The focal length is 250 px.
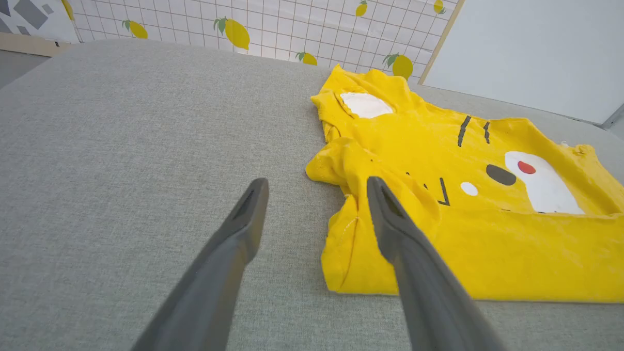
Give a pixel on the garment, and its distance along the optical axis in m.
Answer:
(469,196), 0.246 m

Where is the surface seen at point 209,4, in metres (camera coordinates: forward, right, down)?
(0.750, -0.319, -0.535)

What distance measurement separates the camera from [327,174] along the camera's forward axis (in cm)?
21.8

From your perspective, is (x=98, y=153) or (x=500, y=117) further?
(x=500, y=117)

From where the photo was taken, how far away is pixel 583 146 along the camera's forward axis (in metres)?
0.360

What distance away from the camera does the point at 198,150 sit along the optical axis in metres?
0.228

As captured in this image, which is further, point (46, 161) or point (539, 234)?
point (539, 234)

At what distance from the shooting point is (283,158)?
0.785 ft

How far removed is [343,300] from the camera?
0.172 meters

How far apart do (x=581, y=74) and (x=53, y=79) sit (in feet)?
5.772

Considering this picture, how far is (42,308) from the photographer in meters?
0.138

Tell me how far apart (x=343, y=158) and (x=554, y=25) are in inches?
51.70

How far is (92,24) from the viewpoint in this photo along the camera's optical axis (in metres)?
0.784

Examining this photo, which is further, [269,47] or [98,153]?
[269,47]

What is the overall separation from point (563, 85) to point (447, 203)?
1.439 meters

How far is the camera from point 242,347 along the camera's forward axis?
0.148 meters

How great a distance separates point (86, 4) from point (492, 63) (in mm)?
1532

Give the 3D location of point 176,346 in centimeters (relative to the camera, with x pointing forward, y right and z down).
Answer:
(5.1, -2.8, 3.5)
